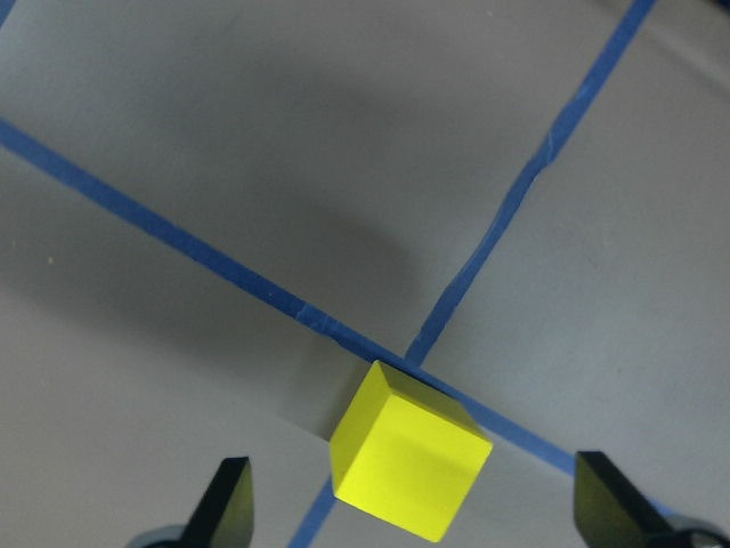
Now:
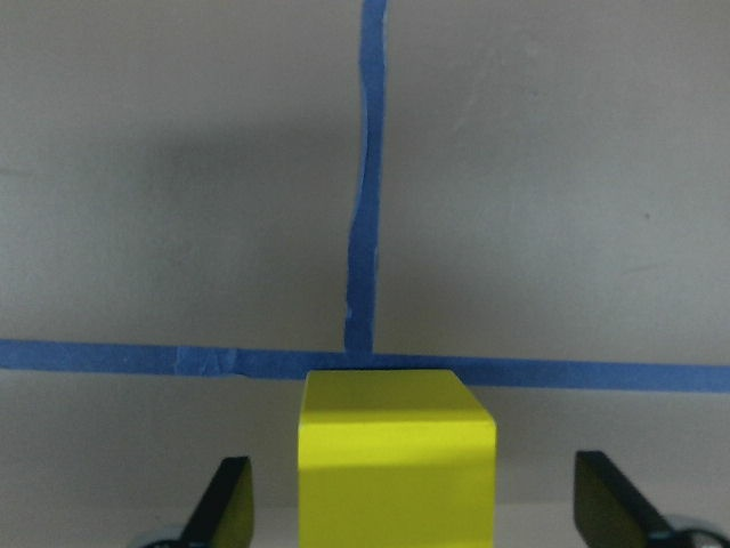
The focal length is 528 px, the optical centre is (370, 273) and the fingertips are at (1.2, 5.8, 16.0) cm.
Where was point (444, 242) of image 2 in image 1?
[496, 324]
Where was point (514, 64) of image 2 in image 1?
[592, 244]
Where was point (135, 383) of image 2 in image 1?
[267, 310]
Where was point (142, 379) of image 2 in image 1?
[272, 310]
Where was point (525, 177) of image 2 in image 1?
[563, 311]
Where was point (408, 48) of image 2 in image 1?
[539, 202]
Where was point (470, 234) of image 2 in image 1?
[514, 327]
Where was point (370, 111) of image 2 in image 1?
[497, 226]
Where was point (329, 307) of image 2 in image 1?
[409, 326]
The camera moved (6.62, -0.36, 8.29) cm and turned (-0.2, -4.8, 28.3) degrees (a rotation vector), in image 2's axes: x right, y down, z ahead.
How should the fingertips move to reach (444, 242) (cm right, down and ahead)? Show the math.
In image 1: (496, 324)
Lens distortion: small
With the camera's turn undone = (496, 324) rotated by (0.2, 4.8, -28.3) degrees = (551, 245)
Parallax in x = 551 - 444 = 107 px
Pixels from centre = 551 - 370 = 181 px
Depth = (focal length · move right - pixels from centre · move ahead) / parallax = (528 · 6.62 - 181 · 8.29) / 107 = (3495.36 - 1500.49) / 107 = 1994.87 / 107 = 18.6 cm
Right of the camera = (x - centre x) · depth / focal length = (444 - 370) · 18.6 / 528 = 2.6 cm
Down from the camera = (y - centre y) · depth / focal length = (242 - 273) · 18.6 / 528 = -1.1 cm
From the fingertips = (right, down, depth) - fingertips = (2.6, -1.1, 18.6) - (1.2, 5.8, 16.0) = (1.4, -6.9, 2.6) cm
Would closing now pinch that exact spot? no
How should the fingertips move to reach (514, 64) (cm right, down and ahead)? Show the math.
In image 1: (592, 244)
Lens distortion: small
With the camera's turn undone = (592, 244) rotated by (0.2, 4.8, -28.3) degrees = (601, 124)
Parallax in x = 601 - 514 = 87 px
Pixels from centre = 601 - 370 = 231 px
Depth = (focal length · move right - pixels from centre · move ahead) / parallax = (528 · 6.62 - 231 · 8.29) / 87 = (3495.36 - 1914.99) / 87 = 1580.37 / 87 = 18.2 cm
Right of the camera = (x - centre x) · depth / focal length = (514 - 370) · 18.2 / 528 = 5.0 cm
Down from the camera = (y - centre y) · depth / focal length = (64 - 273) · 18.2 / 528 = -7.2 cm
From the fingertips = (right, down, depth) - fingertips = (5.0, -7.2, 18.2) - (1.2, 5.8, 16.0) = (3.8, -13.0, 2.2) cm
Would closing now pinch that exact spot? no
